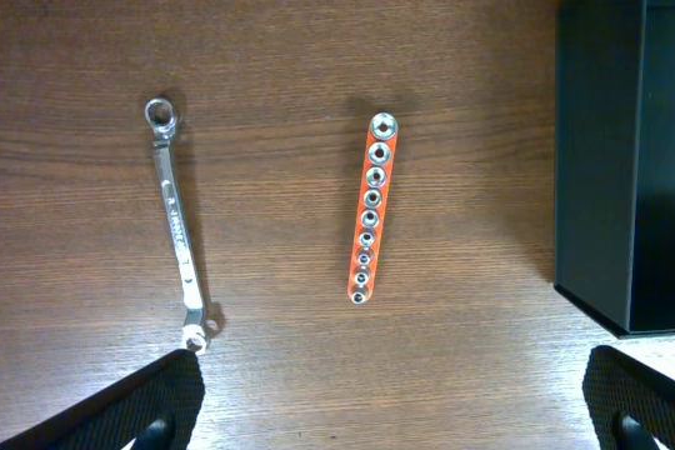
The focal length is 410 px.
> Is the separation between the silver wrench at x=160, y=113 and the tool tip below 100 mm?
Nope
